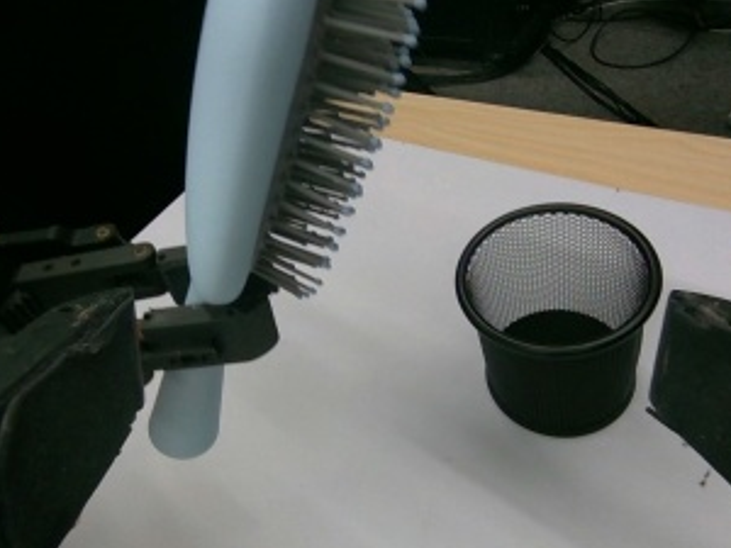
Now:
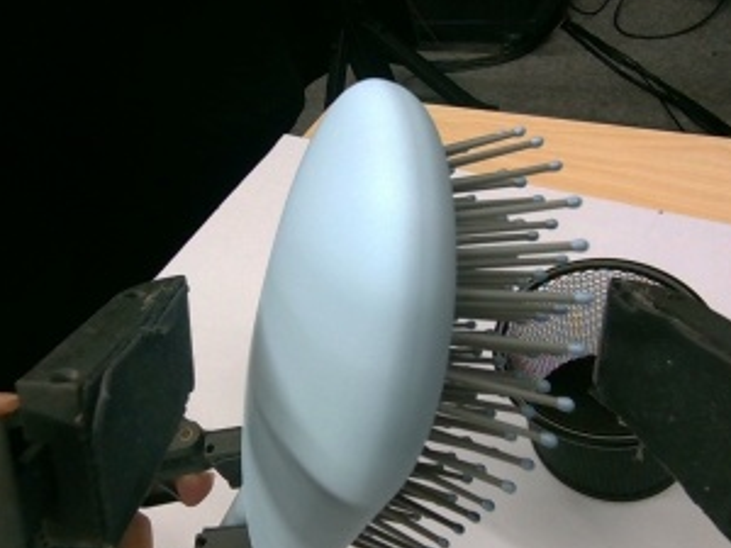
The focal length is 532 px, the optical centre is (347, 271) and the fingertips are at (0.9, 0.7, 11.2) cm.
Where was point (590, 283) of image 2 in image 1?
[555, 229]
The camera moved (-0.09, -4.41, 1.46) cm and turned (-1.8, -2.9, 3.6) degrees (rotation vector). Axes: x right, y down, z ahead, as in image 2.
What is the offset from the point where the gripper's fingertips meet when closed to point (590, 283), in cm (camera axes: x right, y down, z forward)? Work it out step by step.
Match in image 1: (555, 229)
Lens distortion: small
Corrected for the turn = (555, 229) rotated by (1.8, 2.9, -3.6) degrees = (584, 197)
Disparity in y = 197 - 283 = -86 px
Pixels from centre = 197 - 271 = -74 px
Depth = (focal length · move down - pixels from centre · move ahead) / disparity = (532 · (-4.41) - (-74) · 1.46) / (-86) = (-2346.12 - (-108.04)) / (-86) = -2238.08 / (-86) = 26.0 cm
Right of the camera = (x - centre x) · depth / focal length = (590 - 347) · 26.0 / 532 = 11.9 cm
Down from the camera = (y - centre y) · depth / focal length = (283 - 271) · 26.0 / 532 = 0.6 cm
Offset = (right, down, depth) - fingertips = (11.9, 0.6, 26.0) - (0.9, 0.7, 11.2) = (11.0, -0.1, 14.8) cm
Between the fingers? no
